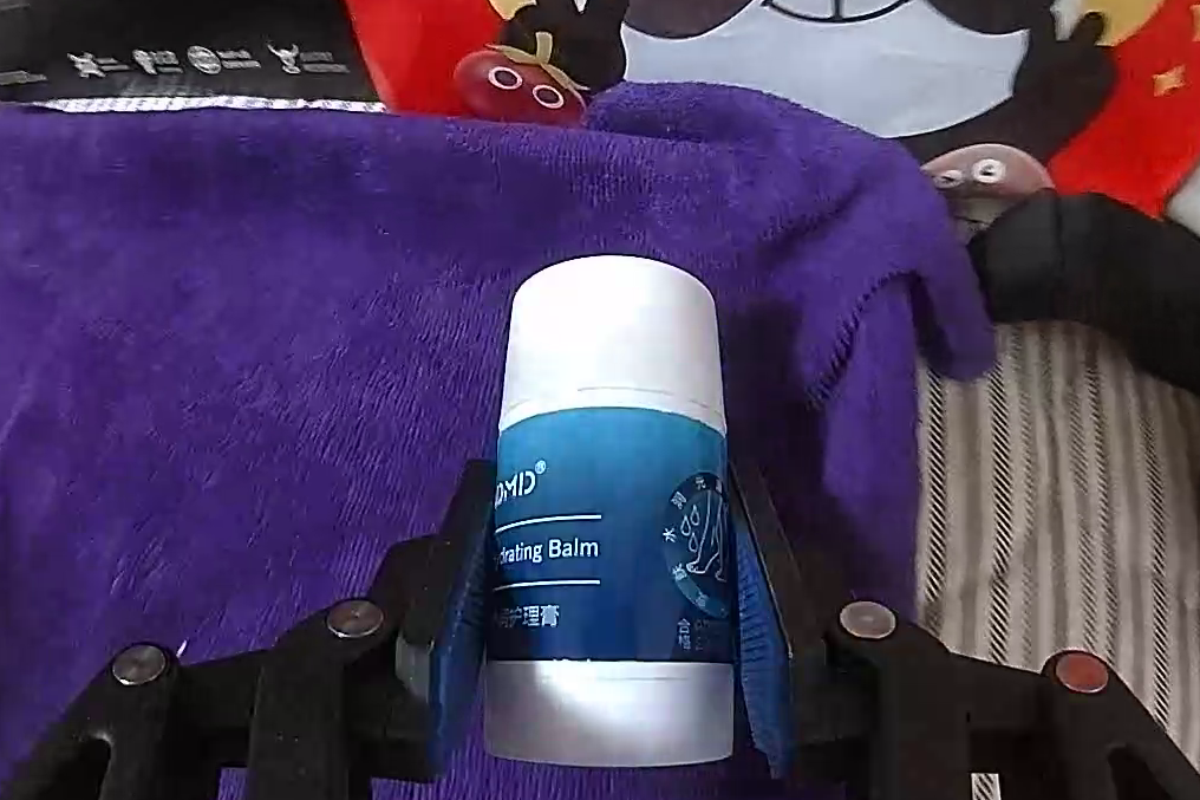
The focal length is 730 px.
So how far away from us is the black strap seen at (1117, 253) in this picture? Reply in plain English.
In this image, the depth of the black strap seen at (1117, 253) is roughly 14.6 cm.
check: width of the white-and-blue bottle < 7.4 cm?
yes
Which is nearer to us in this shot, the towel seen at (108, 381) or the white-and-blue bottle? Reply in plain English.
Weighing the towel seen at (108, 381) against the white-and-blue bottle for camera distance, the nearer is the white-and-blue bottle.
I want to know how far the black strap seen at (1117, 253) is from the white-and-blue bottle seen at (612, 540). Reply in plain English.
From the black strap seen at (1117, 253) to the white-and-blue bottle seen at (612, 540) it is 14.2 cm.
